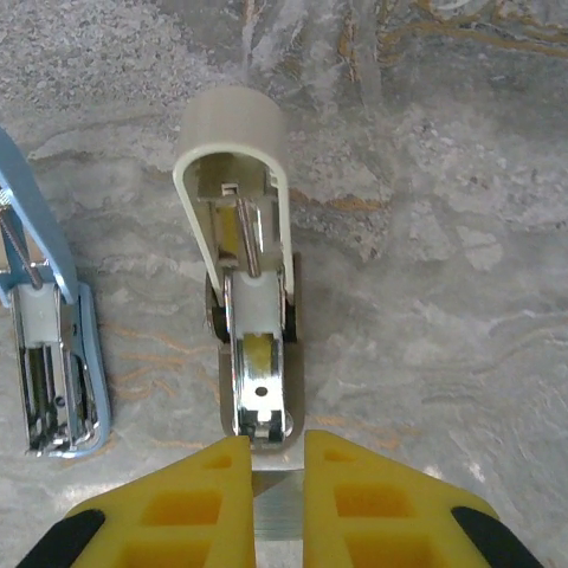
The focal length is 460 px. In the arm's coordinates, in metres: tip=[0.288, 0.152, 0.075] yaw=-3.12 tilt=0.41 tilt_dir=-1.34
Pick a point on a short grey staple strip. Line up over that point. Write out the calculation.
Short grey staple strip: pixel (277, 521)
Where the gripper would land: (290, 396)
Offset right in the image ≈ -0.001 m
Offset up in the image ≈ -0.018 m
Image right, in the arm's axes = (cos(yaw), sin(yaw)) = (cos(-3.12), sin(-3.12)) = (-1.000, -0.022)
Image up, in the arm's axes = (-sin(yaw), cos(yaw)) = (0.022, -1.000)
Move = offset right · image right + offset up · image up = -0.001 · (-1.000, -0.022) + (-0.018) · (0.022, -1.000) = (0.001, 0.018) m
New position = tip + move = (0.288, 0.152) + (0.001, 0.018) = (0.289, 0.170) m
Distance to move = √(0.001² + 0.018²) = 0.018 m
Lined up before moving (within 0.02 m)? 0.018 < 0.02, so yes
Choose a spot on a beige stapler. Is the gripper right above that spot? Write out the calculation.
Beige stapler: pixel (247, 297)
Where the gripper would land: (290, 396)
Offset right in the image ≈ -0.011 m
Offset up in the image ≈ 0.030 m
Image right, in the arm's axes = (cos(yaw), sin(yaw)) = (cos(-3.12), sin(-3.12)) = (-1.000, -0.022)
Image up, in the arm's axes = (-sin(yaw), cos(yaw)) = (0.022, -1.000)
Move = offset right · image right + offset up · image up = -0.011 · (-1.000, -0.022) + 0.030 · (0.022, -1.000) = (0.012, -0.030) m
New position = tip + move = (0.288, 0.152) + (0.012, -0.030) = (0.300, 0.122) m
Distance to move = √(0.012² + (-0.030)²) = 0.032 m
Lined up (within 0.02 m)? 0.032 ≥ 0.02, so no
